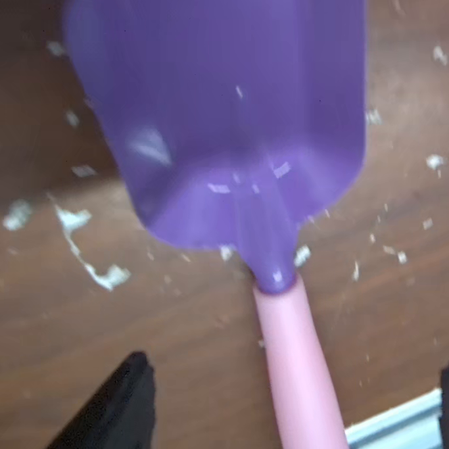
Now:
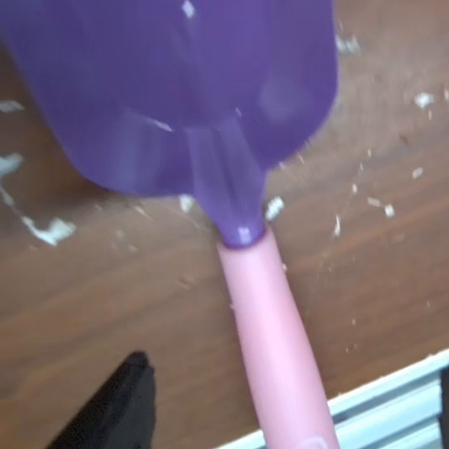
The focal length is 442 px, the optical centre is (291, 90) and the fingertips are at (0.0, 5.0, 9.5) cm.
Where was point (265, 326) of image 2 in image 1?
[293, 360]
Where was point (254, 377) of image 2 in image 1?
[281, 407]
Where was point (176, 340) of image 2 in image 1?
[209, 375]
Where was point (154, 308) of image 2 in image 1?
[191, 345]
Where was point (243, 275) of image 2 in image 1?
[276, 317]
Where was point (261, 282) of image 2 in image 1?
[291, 322]
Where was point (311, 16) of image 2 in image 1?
[344, 98]
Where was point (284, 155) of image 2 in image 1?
[313, 211]
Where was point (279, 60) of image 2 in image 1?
[315, 132]
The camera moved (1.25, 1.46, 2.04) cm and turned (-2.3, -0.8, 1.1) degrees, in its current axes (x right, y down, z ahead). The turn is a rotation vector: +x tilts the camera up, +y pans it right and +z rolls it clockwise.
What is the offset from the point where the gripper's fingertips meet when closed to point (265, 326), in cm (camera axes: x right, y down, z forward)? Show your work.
Same point in image 1: (293, 360)
Lens distortion: small
Corrected for the turn = (293, 360) rotated by (2.3, 0.8, -1.1) degrees = (304, 336)
Parallax in x = 304 - 265 = 39 px
Pixels from centre = 304 - 291 = 13 px
Depth = (focal length × move right - pixels from centre × move ahead) / parallax = (442 × 1.25 - 13 × 2.04) / 39 = (552.5 - 26.52) / 39 = 525.98 / 39 = 13.5 cm
Right of the camera ≈ -0.8 cm
Down from the camera ≈ 6.7 cm
Offset = (right, down, depth) - fingertips = (-0.8, 6.7, 13.5) - (0.0, 5.0, 9.5) = (-0.8, 1.7, 4.0) cm
If I closed now, would that point be between the fingertips? no
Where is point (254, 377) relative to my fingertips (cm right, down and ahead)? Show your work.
Same point in image 1: (281, 407)
Lens distortion: small
Corrected for the turn = (281, 407) rotated by (2.3, 0.8, -1.1) degrees = (293, 381)
Parallax in x = 293 - 254 = 39 px
Pixels from centre = 293 - 291 = 2 px
Depth = (focal length × move right - pixels from centre × move ahead) / parallax = (442 × 1.25 - 2 × 2.04) / 39 = (552.5 - 4.08) / 39 = 548.42 / 39 = 14.1 cm
Right of the camera ≈ -1.2 cm
Down from the camera ≈ 8.6 cm
Offset = (right, down, depth) - fingertips = (-1.2, 8.6, 14.1) - (0.0, 5.0, 9.5) = (-1.2, 3.6, 4.6) cm
If I closed now, would that point be between the fingertips? no
